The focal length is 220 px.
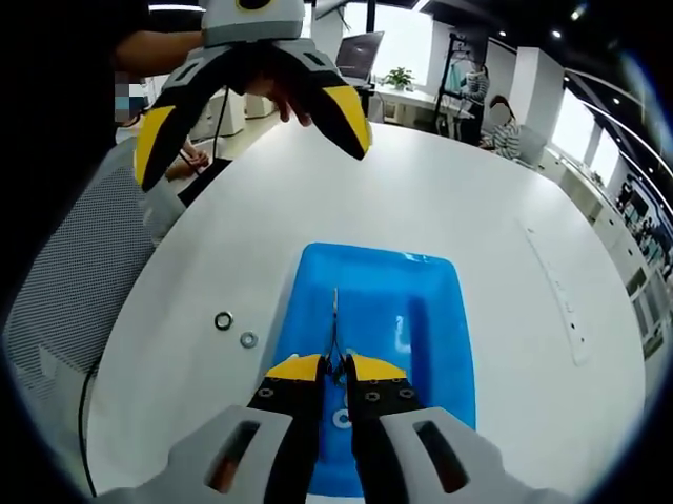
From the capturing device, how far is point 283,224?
0.267 m

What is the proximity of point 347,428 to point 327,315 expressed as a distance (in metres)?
0.098

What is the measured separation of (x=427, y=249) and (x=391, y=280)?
0.093 metres

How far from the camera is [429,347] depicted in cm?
16.3

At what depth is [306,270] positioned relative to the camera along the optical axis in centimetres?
16.1

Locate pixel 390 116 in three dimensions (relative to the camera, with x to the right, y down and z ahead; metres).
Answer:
(0.824, -2.199, 2.898)

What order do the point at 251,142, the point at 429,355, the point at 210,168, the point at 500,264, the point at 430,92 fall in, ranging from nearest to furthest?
the point at 429,355
the point at 500,264
the point at 210,168
the point at 251,142
the point at 430,92

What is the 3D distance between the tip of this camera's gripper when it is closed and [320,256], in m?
0.080

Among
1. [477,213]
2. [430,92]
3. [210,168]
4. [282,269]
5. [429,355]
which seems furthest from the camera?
[430,92]

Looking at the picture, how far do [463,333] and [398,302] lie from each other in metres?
0.076

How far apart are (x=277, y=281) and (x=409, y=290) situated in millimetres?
125

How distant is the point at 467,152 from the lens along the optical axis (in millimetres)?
546

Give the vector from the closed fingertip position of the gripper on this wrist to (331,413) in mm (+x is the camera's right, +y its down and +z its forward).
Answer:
(-8, 51, 6)

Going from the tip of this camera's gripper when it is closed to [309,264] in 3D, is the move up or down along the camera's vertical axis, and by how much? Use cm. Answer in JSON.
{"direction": "up", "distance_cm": 5.6}

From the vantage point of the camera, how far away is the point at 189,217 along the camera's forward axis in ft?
0.890

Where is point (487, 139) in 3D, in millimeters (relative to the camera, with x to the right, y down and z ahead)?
(1500, -1183, 1625)

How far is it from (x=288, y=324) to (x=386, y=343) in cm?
8.7

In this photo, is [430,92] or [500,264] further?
[430,92]

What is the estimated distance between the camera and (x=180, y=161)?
69.3 cm

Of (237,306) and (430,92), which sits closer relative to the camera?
(237,306)

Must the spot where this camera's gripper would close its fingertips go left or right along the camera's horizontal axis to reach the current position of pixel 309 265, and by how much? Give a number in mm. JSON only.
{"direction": "left", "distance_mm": 25}

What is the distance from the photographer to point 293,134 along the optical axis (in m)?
0.507

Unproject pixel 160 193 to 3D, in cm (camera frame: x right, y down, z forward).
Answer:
(-26.7, -9.5, 24.6)

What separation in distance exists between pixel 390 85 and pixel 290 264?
315.9 centimetres

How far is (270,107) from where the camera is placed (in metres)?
3.464

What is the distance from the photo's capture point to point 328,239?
0.252 m
